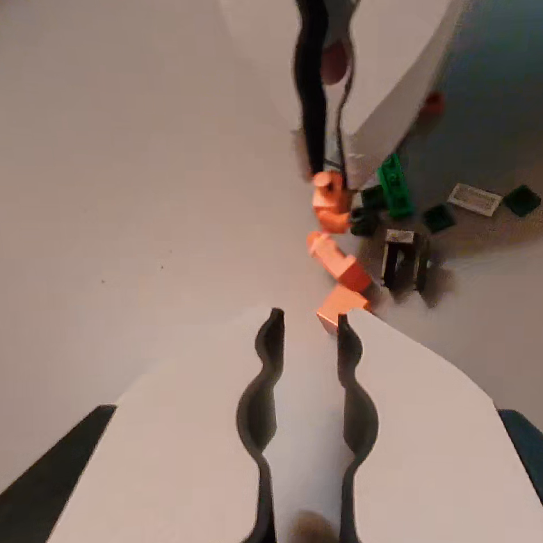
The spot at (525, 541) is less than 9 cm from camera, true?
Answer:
yes
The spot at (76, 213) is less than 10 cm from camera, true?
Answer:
no
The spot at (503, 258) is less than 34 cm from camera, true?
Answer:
yes
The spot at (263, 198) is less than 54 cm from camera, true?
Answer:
yes
